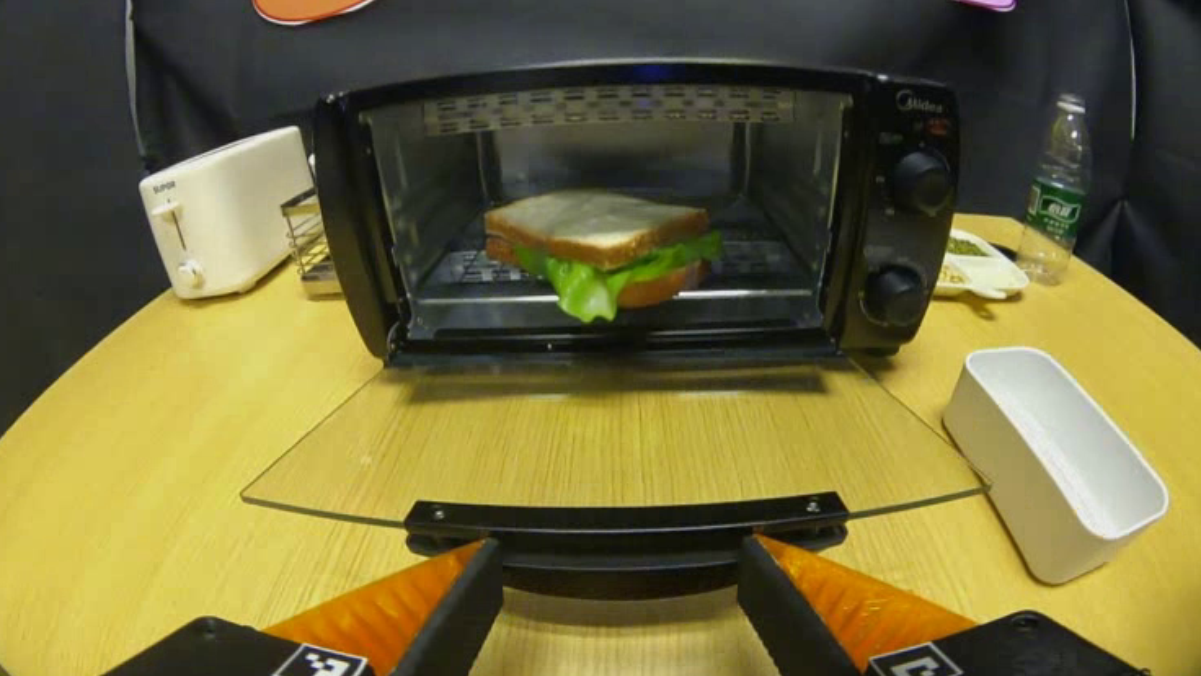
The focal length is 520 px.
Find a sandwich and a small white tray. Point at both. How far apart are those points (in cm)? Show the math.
Sandwich: pixel (622, 250), depth ≈ 25.0 cm
Small white tray: pixel (1014, 392), depth ≈ 23.4 cm
Gap in the image plane ≈ 23.7 cm
Depth gap = 25.0 - 23.4 = 1.6 cm
Distance = √(gap in the image plane² + depth gap²) = √(23.7² + 1.6²) = 23.8 cm
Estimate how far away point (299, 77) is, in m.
0.51
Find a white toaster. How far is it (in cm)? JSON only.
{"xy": [216, 196], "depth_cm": 35.0}
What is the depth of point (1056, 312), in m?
0.34
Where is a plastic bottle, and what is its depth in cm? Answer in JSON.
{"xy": [1035, 245], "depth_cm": 37.2}
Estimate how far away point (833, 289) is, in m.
0.26
